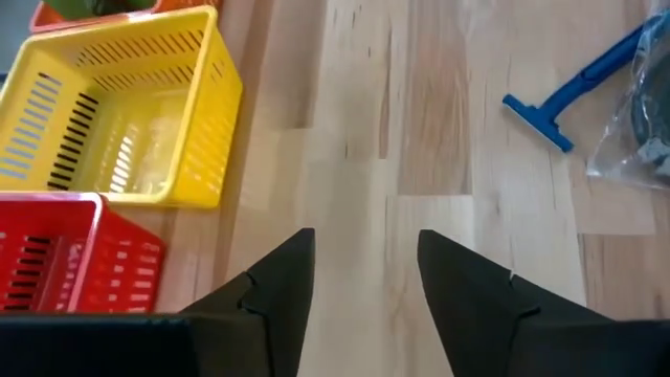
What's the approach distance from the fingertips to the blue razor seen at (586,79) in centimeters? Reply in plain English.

About 7.2 cm, forward only.

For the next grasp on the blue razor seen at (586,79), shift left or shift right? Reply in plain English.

Right!

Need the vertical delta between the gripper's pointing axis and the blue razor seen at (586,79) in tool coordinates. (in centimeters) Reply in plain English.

Move 5.1 cm up.

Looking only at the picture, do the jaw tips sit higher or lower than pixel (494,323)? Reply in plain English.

In the picture, the jaw tips appear higher than pixel (494,323).

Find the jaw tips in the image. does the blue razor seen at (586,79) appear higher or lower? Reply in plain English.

In the image, the blue razor seen at (586,79) appears higher than the jaw tips.

